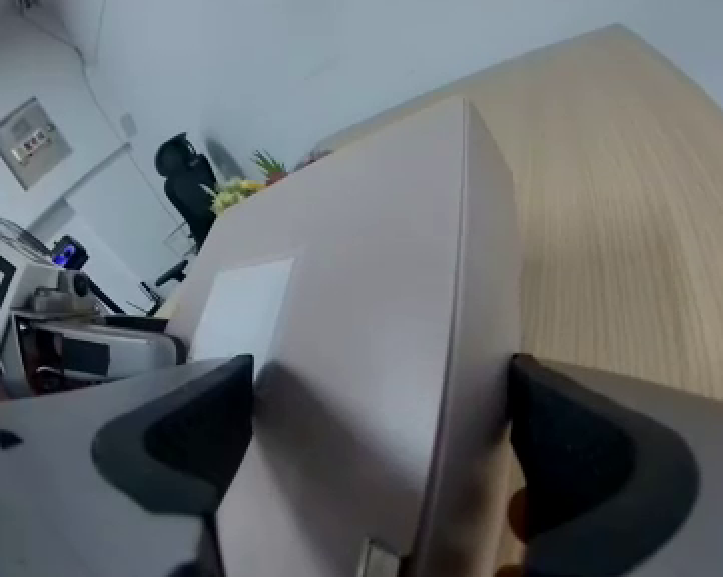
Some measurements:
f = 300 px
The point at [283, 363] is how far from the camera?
4in.
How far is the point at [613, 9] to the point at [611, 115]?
19in.
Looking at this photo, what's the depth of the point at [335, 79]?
33in.
